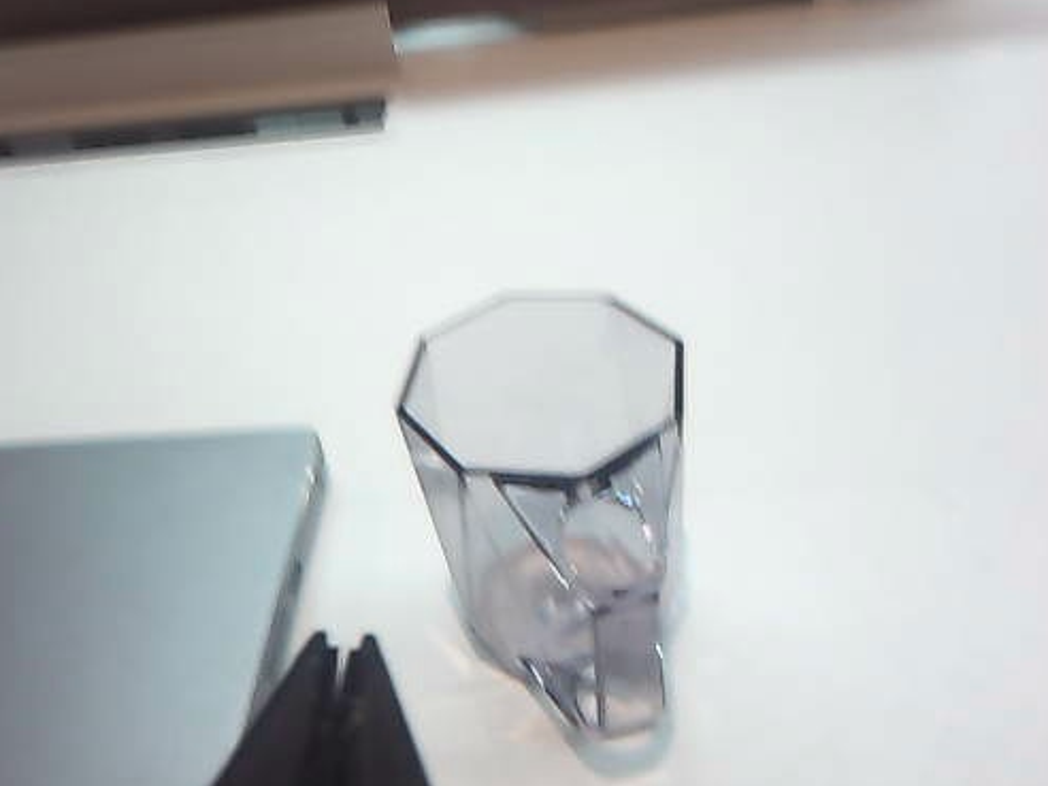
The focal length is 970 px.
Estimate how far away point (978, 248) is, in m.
0.448
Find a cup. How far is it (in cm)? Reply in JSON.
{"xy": [557, 503], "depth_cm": 23.5}
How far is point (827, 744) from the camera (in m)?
0.276
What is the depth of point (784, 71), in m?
0.630
